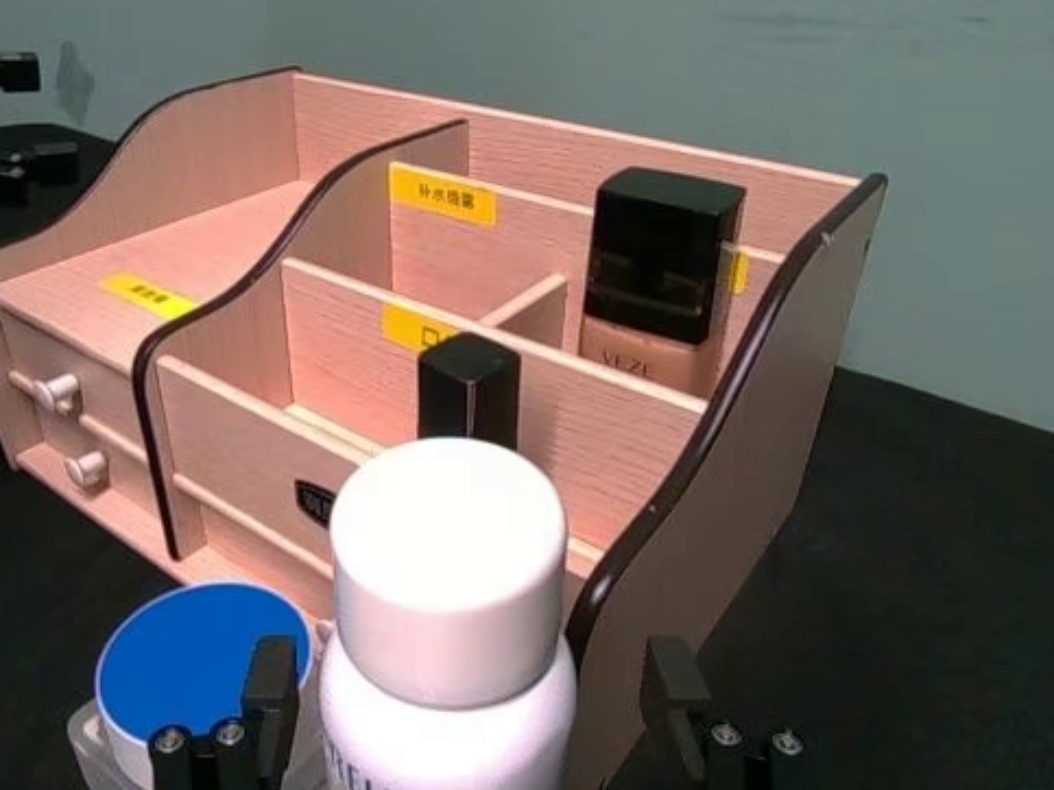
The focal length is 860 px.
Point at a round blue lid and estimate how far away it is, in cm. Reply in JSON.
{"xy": [171, 668], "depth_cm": 21.4}
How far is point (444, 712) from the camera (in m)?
0.127
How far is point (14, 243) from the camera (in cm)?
33.8
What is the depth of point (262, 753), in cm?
13.7
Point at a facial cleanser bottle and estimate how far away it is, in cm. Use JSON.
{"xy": [448, 679], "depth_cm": 12.2}
